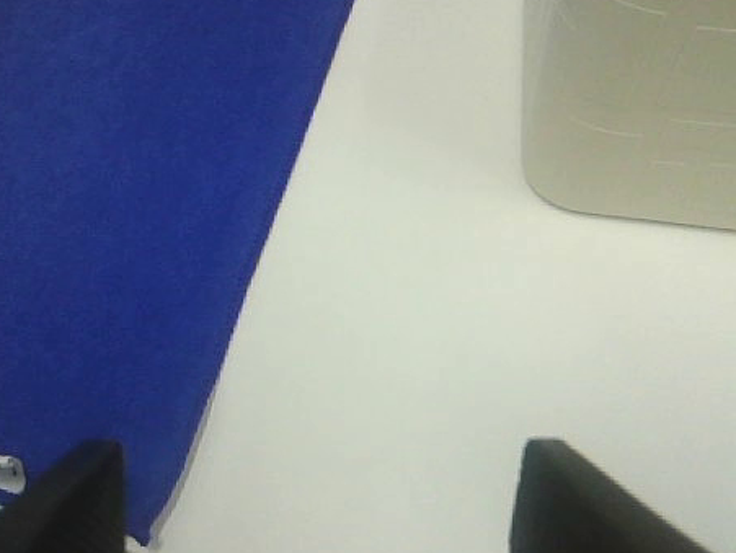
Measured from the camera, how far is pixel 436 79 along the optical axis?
482 mm

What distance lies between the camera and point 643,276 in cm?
40.6

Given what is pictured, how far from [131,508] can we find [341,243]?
161 mm

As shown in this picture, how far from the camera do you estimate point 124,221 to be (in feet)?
1.34

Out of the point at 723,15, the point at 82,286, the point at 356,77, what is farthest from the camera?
the point at 356,77

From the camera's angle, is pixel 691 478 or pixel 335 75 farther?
pixel 335 75

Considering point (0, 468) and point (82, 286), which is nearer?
point (0, 468)

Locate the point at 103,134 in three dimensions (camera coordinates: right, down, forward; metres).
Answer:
(-0.145, -0.078, 0.441)

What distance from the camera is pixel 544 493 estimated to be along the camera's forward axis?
0.356ft

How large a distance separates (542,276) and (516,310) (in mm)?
25

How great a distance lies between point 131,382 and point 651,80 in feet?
0.83

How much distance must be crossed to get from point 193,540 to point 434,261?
0.17 metres

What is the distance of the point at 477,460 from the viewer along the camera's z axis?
0.35 m

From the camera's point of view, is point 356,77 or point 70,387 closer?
point 70,387

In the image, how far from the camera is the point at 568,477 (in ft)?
0.34

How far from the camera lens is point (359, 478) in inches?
13.31

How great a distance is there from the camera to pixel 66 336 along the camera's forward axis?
367 millimetres

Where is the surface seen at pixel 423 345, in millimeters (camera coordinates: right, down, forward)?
(25, 32, 377)

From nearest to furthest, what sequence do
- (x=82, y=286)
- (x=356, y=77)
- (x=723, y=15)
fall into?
(x=723, y=15) < (x=82, y=286) < (x=356, y=77)

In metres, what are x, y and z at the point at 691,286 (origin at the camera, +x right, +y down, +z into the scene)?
(0.154, 0.005, 0.405)

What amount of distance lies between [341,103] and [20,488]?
26.5 cm

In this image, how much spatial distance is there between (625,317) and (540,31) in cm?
14.0

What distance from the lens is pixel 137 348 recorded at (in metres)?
0.37
